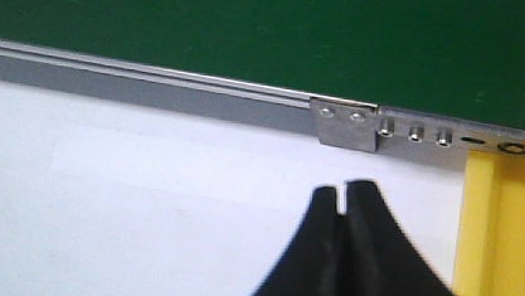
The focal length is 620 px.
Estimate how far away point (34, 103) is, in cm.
38.6
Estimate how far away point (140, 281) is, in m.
0.340
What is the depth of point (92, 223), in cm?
35.4
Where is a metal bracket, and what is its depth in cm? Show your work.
Pixel: (345, 122)
Edges: (314, 118), (374, 129)
Apparent size = √((374 − 314)² + (129 − 118)²) = 61 px
Physical size ≈ 3.2 cm
Distance = focal length × physical size ÷ apparent size = 620 × 3.2 ÷ 61 = 32.5 cm
